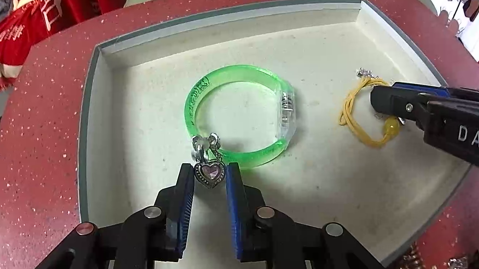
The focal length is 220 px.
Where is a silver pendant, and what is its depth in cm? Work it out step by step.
Location: (209, 171)
Endpoints: (206, 137), (211, 188)
Size in the image = sqrt((211 - 206)^2 + (188 - 137)^2) = 51 px
Actual size ≈ 3.0 cm
Distance = focal length * actual size / size in the image = 220 * 3.0 / 51 = 12.9 cm
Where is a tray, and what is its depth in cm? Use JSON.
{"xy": [384, 194], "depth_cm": 10.9}
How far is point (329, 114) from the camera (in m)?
0.15
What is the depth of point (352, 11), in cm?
20.2
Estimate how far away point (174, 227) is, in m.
0.07
